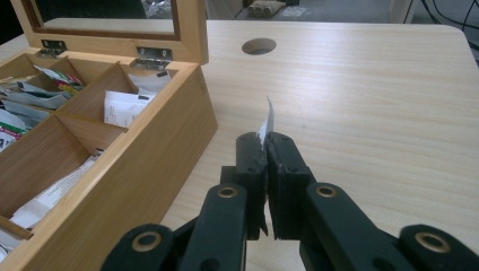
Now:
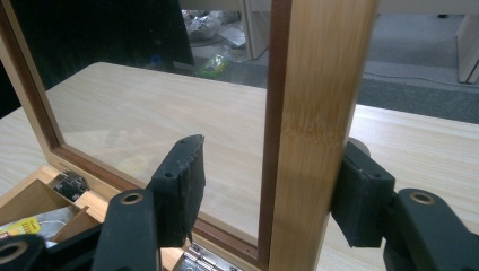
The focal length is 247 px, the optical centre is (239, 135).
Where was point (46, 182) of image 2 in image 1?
[32, 53]
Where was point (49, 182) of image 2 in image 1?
[34, 53]
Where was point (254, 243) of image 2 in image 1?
[172, 29]
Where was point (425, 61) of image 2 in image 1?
hidden
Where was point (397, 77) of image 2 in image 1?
hidden
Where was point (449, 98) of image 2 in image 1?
hidden
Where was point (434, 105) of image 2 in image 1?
hidden
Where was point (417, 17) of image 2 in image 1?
out of view
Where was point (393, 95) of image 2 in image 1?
hidden
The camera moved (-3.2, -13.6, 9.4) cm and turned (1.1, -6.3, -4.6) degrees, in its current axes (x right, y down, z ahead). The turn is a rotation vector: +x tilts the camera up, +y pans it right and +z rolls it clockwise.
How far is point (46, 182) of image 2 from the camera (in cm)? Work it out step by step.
In image 1: (32, 53)
Lens distortion: small
With the camera's turn undone = (32, 53) rotated by (-1.1, 6.3, 4.6) degrees = (82, 50)
Shift in y = 50 - 182 = -132 px
Pixels from centre = 50 - 135 = -85 px
Depth = (focal length * move down - pixels from centre * move ahead) / shift = (247 * (-13.6) - (-85) * 9.4) / (-132) = (-3359.2 - (-799)) / (-132) = -2560.2 / (-132) = 19.4 cm
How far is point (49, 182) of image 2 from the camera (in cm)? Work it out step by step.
In image 1: (34, 53)
Lens distortion: small
With the camera's turn undone = (34, 53) rotated by (-1.1, 6.3, 4.6) degrees = (83, 51)
Shift in y = 51 - 182 = -131 px
Pixels from centre = 51 - 135 = -84 px
Depth = (focal length * move down - pixels from centre * move ahead) / shift = (247 * (-13.6) - (-84) * 9.4) / (-131) = (-3359.2 - (-789.6)) / (-131) = -2569.6 / (-131) = 19.6 cm
